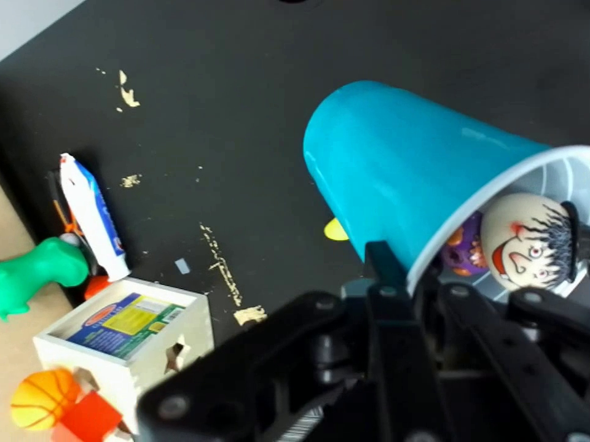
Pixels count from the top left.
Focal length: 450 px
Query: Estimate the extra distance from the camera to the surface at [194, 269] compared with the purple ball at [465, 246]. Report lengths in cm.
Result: 40.6 centimetres
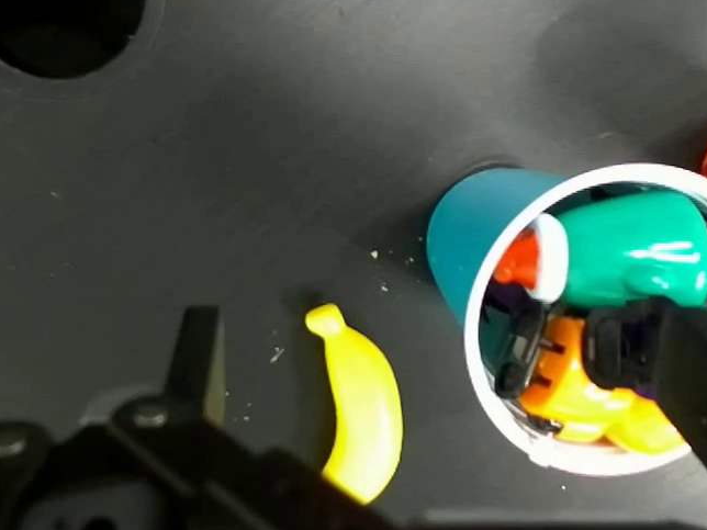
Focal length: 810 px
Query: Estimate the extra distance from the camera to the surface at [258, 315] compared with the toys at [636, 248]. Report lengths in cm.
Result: 11.3 centimetres
